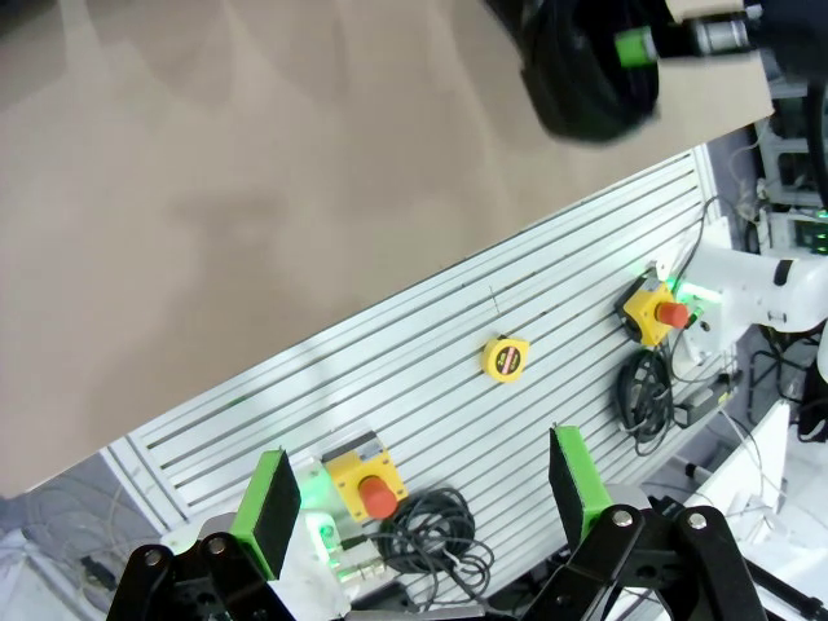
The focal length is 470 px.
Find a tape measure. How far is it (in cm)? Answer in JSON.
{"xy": [505, 355], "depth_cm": 60.6}
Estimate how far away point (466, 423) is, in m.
0.633
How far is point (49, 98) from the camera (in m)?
0.261
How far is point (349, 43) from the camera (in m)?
0.345
